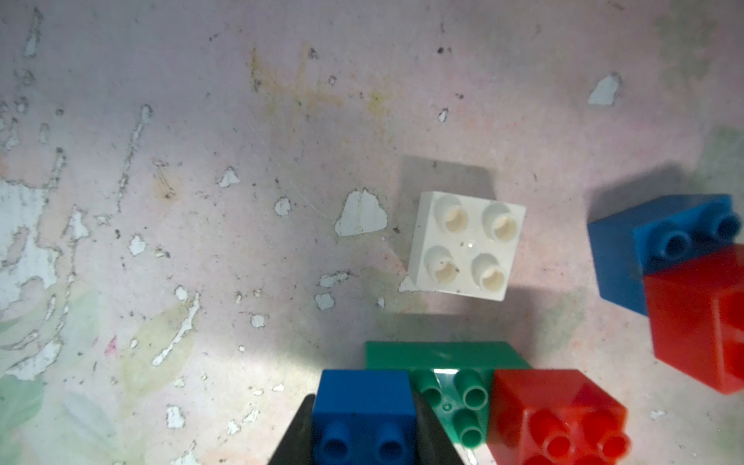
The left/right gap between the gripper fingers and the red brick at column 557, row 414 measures 5.6 cm right.
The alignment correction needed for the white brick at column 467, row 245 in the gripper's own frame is 3.3 cm right and 5.1 cm up.
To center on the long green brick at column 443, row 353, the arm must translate right.
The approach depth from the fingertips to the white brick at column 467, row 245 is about 1.3 cm.
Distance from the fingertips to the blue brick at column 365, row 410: 2.3 cm.
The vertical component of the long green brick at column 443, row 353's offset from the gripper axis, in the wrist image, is 1.1 cm up.
